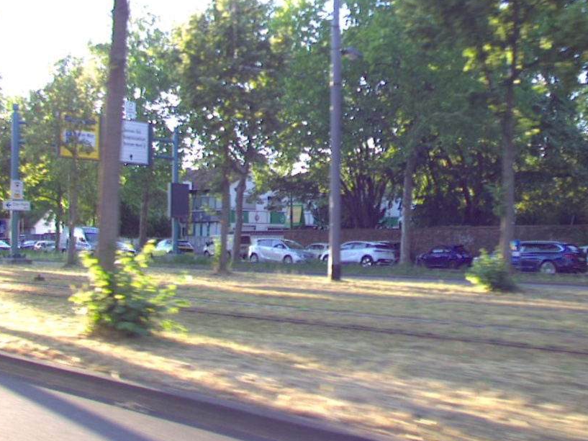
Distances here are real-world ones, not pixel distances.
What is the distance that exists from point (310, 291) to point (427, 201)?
3280 centimetres

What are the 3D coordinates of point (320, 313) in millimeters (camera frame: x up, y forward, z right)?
(-1592, 12686, 474)

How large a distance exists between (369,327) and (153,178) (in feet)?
150

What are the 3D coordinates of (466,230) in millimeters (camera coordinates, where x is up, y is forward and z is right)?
(-612, 45529, 11024)

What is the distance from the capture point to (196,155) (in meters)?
48.5

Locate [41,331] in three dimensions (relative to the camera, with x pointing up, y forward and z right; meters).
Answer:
(-1.46, 9.81, -3.41)

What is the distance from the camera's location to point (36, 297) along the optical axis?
53.2 ft

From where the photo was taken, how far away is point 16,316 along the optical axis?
1205 cm

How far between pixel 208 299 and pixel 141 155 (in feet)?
80.5

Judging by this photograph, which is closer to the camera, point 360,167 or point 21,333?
point 21,333

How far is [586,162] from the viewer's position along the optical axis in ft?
149

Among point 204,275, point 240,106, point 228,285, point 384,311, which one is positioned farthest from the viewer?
point 204,275

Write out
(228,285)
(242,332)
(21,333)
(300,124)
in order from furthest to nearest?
(300,124)
(228,285)
(242,332)
(21,333)

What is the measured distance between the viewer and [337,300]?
15.4 meters

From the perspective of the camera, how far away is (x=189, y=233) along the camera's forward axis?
71.5 metres

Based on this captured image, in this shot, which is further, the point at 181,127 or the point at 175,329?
the point at 181,127

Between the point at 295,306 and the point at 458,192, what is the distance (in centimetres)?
3629

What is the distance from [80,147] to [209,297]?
73.6 feet

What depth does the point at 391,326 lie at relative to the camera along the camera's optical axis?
35.0ft

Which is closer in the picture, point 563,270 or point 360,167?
point 563,270

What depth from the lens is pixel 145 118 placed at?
43.9 meters

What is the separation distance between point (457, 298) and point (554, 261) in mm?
13877

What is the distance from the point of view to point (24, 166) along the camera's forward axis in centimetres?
3577
